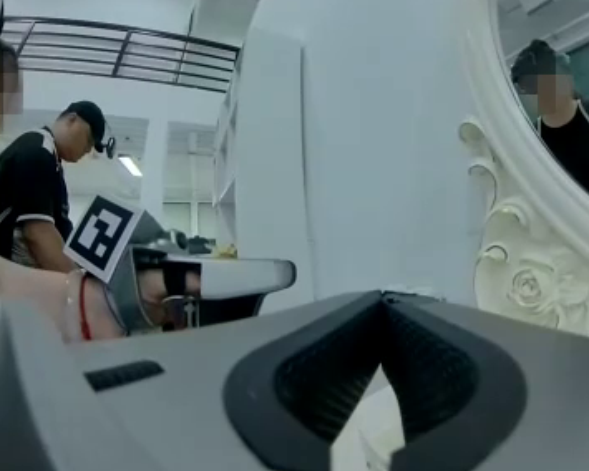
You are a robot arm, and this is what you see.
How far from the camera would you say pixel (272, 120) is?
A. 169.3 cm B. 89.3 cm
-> B. 89.3 cm
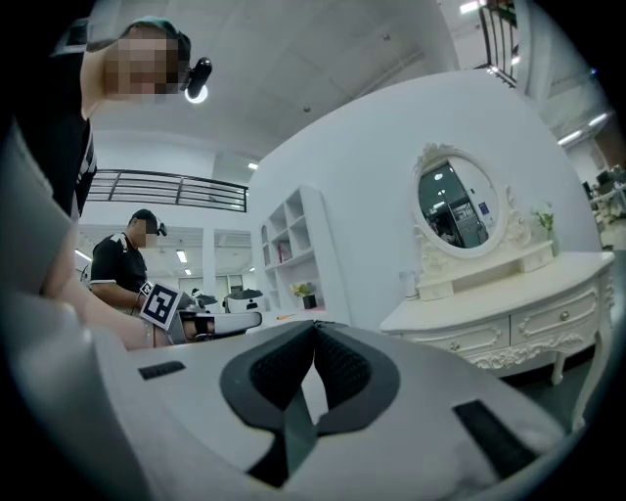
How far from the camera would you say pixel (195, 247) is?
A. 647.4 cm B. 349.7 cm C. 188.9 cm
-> B. 349.7 cm
